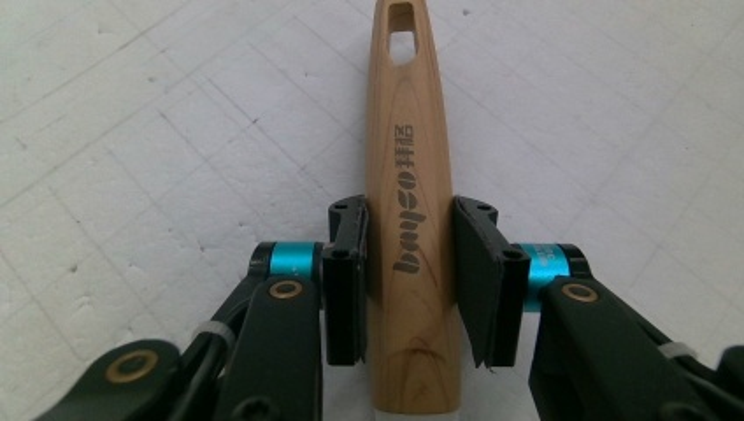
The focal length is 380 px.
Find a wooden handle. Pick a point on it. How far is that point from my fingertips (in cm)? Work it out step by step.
Where the fingertips would meet: pixel (404, 235), depth ≈ 11.4 cm
Wooden handle: pixel (411, 314), depth ≈ 8.1 cm
Forward = object depth − fingertip depth = 8.1 − 11.4 = -3.3 cm
Right of the fingertips ≈ -0.1 cm
Down from the fingertips ≈ 1.5 cm
Straight-line distance = √(forward² + right² + down²) = √((-3.3)² + (-0.1)² + 1.5²) = 3.6 cm
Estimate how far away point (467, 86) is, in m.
0.133
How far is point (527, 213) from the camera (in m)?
0.119
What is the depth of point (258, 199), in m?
0.118
